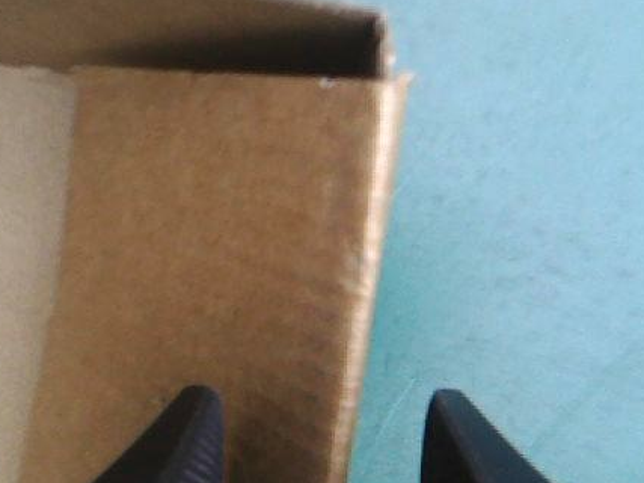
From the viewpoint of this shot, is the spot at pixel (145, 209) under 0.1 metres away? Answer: nope
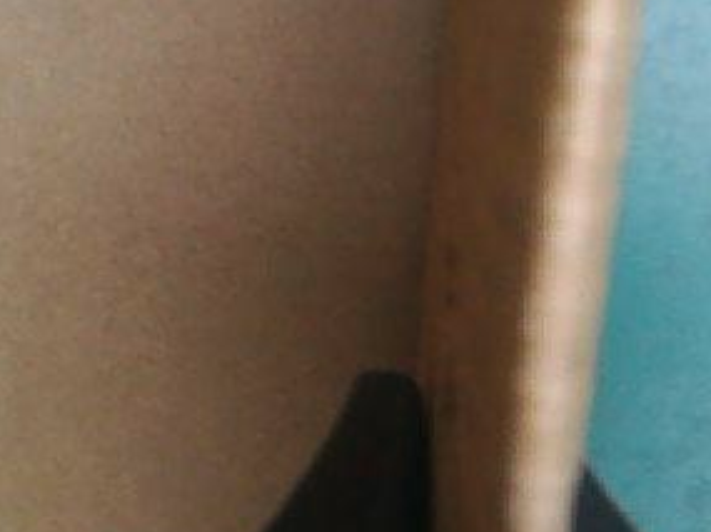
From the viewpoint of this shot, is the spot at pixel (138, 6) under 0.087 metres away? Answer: nope
